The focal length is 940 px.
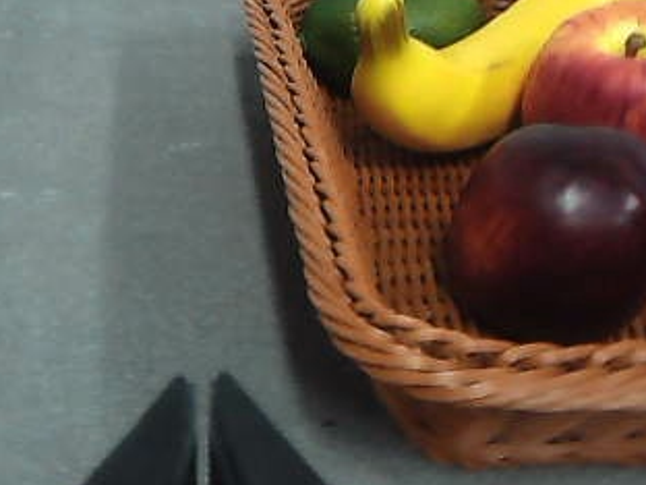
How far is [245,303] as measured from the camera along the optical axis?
1.048 feet

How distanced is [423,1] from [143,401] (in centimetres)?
21.8

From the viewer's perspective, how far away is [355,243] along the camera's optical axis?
0.821 feet

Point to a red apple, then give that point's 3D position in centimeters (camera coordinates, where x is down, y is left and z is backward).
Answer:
(634, 83), at (-5.3, -10.2, -32.6)

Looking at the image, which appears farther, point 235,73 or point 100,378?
point 235,73

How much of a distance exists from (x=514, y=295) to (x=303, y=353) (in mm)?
68

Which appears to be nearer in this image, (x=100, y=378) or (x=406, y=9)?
(x=100, y=378)

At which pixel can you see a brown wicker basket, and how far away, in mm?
(520, 374), 220 mm

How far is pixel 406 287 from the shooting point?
0.321m

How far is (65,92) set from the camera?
1.404 ft

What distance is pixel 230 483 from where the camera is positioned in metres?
0.097

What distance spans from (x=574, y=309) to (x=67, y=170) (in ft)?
0.673

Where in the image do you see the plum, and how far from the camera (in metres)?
(560, 226), 0.267 metres

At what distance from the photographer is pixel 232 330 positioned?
0.308 metres

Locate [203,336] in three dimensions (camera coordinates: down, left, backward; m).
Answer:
(0.031, 0.038, -0.304)

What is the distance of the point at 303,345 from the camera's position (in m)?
0.306

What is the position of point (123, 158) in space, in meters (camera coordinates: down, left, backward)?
(-0.035, 0.083, -0.385)

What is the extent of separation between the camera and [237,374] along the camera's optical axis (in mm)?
293

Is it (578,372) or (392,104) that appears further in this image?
(392,104)

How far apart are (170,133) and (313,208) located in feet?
0.535

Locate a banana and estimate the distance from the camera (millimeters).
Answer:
(520, 21), 391 millimeters

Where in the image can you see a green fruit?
(437, 5)
